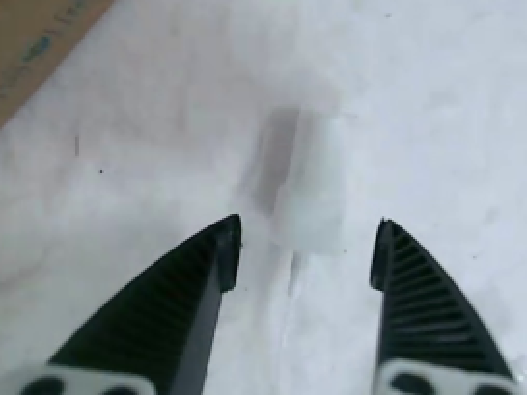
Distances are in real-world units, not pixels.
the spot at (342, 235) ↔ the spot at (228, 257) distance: 6.2 centimetres
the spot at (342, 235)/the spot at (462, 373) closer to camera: the spot at (462, 373)
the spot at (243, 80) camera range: 16.4 centimetres
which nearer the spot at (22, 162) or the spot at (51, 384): the spot at (51, 384)
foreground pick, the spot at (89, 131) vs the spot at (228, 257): the spot at (228, 257)
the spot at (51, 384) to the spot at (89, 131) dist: 10.7 centimetres
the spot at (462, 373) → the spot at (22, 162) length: 15.3 centimetres
